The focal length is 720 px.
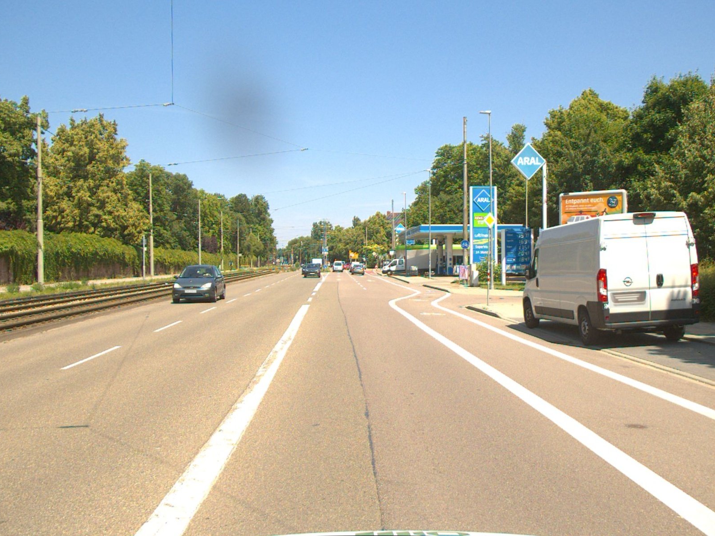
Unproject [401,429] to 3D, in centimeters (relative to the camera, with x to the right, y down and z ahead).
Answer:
(41, 143, 669)

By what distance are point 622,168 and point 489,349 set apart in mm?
32357

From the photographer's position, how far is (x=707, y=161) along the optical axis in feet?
88.9

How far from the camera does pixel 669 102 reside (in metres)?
40.4

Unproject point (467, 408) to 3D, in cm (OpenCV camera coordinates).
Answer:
(117, 143, 765)

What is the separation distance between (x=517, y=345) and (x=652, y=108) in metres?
32.2

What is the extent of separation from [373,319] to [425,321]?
141 cm

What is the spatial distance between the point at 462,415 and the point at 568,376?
10.3ft

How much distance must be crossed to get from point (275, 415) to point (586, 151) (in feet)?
123

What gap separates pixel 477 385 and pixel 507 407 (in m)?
1.26

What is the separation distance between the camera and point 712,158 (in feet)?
88.7

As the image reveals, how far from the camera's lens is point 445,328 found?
17027 millimetres

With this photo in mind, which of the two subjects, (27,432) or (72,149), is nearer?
(27,432)

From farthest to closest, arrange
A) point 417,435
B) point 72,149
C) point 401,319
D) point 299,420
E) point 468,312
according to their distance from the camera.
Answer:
point 72,149 > point 468,312 > point 401,319 > point 299,420 > point 417,435

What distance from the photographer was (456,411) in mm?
7483

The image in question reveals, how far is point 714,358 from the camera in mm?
11505

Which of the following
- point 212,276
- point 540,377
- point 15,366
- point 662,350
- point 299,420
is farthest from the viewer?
point 212,276

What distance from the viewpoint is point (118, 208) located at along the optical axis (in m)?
70.3

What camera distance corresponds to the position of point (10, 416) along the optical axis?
768 cm

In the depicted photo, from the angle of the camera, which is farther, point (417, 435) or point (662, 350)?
point (662, 350)

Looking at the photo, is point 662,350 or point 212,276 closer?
point 662,350

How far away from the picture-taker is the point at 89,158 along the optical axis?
73.1m

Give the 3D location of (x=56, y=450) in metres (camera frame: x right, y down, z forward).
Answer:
(-2.52, 1.46, 6.13)
